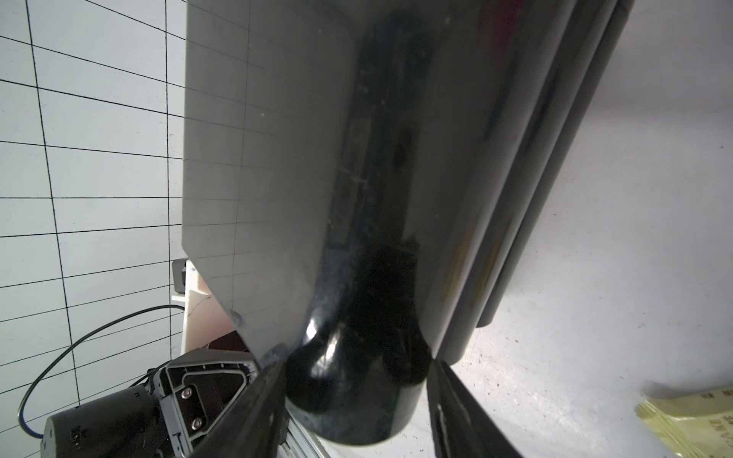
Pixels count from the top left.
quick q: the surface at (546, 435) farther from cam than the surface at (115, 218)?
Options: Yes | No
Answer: No
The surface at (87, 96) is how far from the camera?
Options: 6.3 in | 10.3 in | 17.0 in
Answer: 17.0 in
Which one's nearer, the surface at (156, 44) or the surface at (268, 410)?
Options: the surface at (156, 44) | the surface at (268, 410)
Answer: the surface at (268, 410)
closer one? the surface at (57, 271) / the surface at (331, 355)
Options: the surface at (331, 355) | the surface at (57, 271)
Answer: the surface at (331, 355)
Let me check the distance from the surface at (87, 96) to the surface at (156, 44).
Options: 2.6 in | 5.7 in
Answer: 5.7 in
